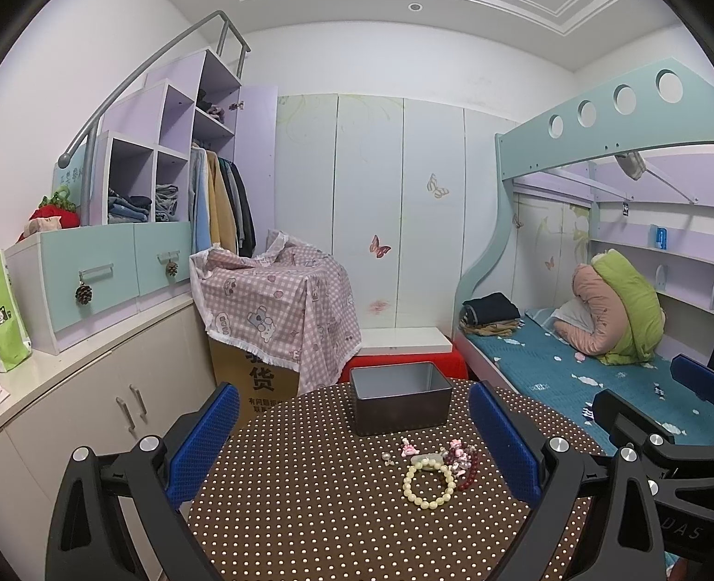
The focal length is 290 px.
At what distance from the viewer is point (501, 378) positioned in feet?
3.675

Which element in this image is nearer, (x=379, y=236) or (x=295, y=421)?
(x=295, y=421)

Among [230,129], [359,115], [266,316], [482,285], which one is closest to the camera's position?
[266,316]

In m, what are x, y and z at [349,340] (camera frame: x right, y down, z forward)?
(-0.037, 0.259, 1.468)

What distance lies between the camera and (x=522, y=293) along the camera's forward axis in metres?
1.751

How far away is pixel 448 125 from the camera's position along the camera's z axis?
154.6 centimetres

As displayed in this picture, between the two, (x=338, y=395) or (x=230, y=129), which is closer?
(x=338, y=395)

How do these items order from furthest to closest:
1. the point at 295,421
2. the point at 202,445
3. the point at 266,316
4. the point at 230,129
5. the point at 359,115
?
1. the point at 359,115
2. the point at 230,129
3. the point at 266,316
4. the point at 295,421
5. the point at 202,445

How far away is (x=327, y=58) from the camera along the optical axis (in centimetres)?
143.5

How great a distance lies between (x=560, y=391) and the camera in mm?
881

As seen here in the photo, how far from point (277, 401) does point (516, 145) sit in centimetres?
182.3

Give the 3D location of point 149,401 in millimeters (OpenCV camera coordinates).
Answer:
(-613, 317, 635)

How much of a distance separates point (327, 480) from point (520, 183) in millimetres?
1930

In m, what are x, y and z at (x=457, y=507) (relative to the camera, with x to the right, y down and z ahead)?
(0.114, 0.242, 0.240)

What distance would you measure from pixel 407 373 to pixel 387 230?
1313 millimetres

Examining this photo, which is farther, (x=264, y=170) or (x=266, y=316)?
(x=264, y=170)

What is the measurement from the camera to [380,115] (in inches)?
60.40

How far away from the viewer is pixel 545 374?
1.036 metres

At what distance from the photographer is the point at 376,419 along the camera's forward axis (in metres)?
0.378

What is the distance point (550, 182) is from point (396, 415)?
1.962 metres

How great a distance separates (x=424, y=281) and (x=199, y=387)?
137.2 centimetres

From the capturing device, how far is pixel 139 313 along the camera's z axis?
29.24 inches

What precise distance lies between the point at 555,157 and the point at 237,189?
1.602 m
